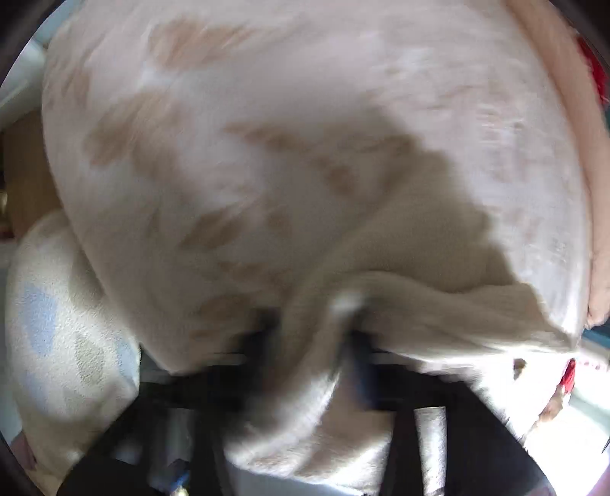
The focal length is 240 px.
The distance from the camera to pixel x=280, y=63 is 14.6cm.
